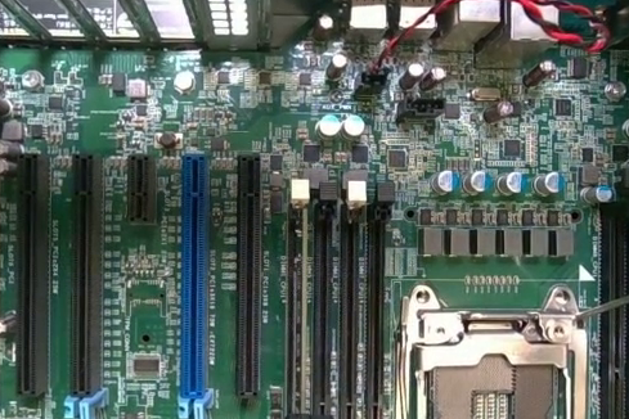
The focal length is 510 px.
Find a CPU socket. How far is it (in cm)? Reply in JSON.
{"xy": [495, 408], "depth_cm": 19.8}
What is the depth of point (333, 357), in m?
0.197
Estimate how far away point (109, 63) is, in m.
0.197
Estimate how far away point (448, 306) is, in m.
0.199
